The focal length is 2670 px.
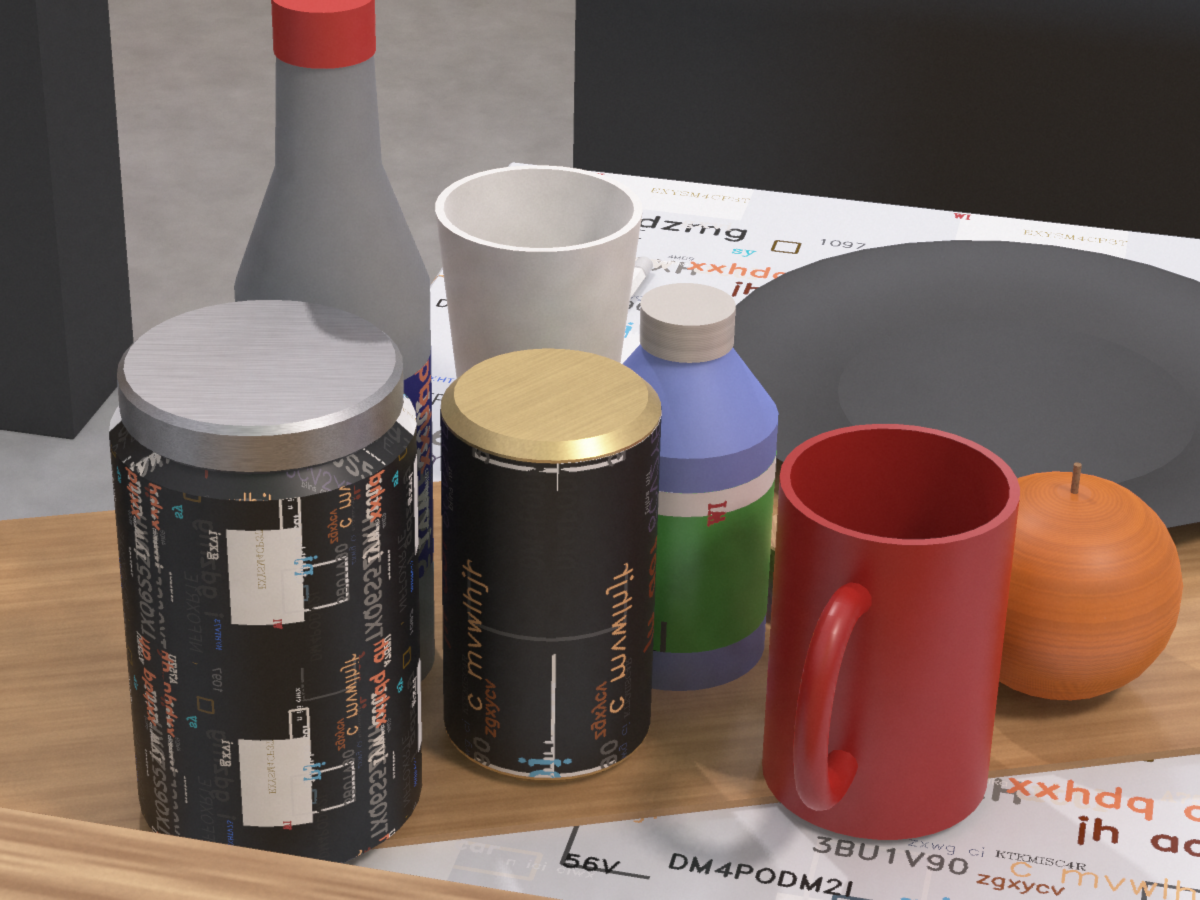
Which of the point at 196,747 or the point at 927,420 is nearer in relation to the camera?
the point at 196,747

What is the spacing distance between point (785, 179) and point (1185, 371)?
0.395 m

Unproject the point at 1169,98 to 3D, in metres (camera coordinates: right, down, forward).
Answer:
(0.288, -0.178, 1.349)

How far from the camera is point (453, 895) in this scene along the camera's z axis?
0.360 m

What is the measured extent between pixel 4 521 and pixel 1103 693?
392 mm

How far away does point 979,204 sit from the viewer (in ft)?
4.595

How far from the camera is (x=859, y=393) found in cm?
104.7

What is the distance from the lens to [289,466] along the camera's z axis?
717mm

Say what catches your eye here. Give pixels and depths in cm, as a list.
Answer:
- plate [993,357]: 107.6 cm
- bottle [707,489]: 83.8 cm

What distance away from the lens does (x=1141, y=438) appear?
102.0 centimetres

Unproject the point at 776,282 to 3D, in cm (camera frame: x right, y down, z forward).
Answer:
(7.3, -6.9, 110.4)

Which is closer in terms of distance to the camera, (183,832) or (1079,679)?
(183,832)

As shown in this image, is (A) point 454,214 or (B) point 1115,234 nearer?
(A) point 454,214

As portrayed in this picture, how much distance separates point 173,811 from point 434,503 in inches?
8.78

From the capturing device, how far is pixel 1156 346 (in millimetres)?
1082

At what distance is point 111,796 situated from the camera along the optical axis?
0.820 metres

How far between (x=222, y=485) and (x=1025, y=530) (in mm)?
267

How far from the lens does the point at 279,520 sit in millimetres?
721
